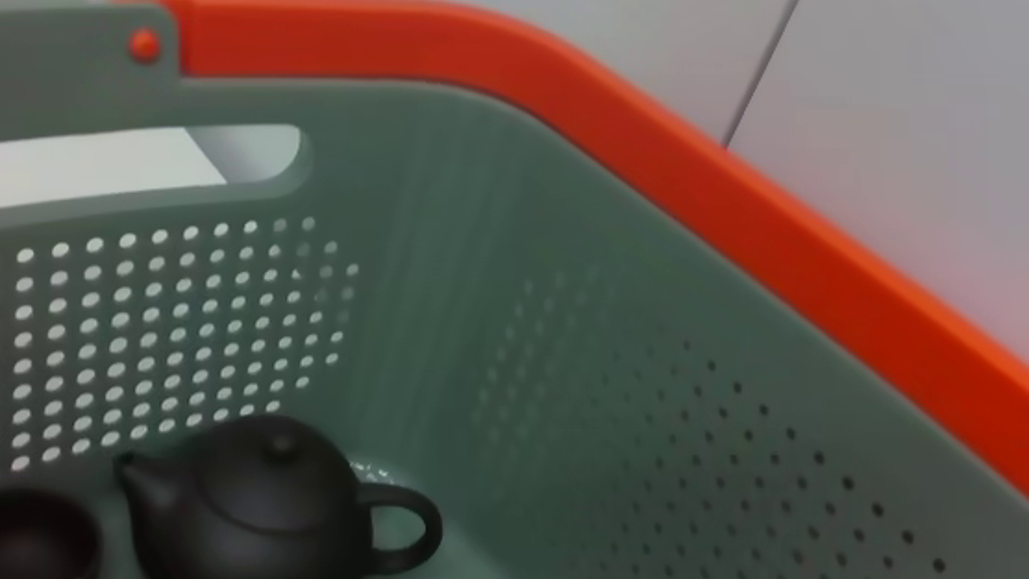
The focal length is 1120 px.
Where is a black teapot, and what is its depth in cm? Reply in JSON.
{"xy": [254, 513], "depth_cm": 35.7}
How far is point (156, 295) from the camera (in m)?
0.35
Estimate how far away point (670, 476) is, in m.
0.37
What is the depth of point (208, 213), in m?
0.35
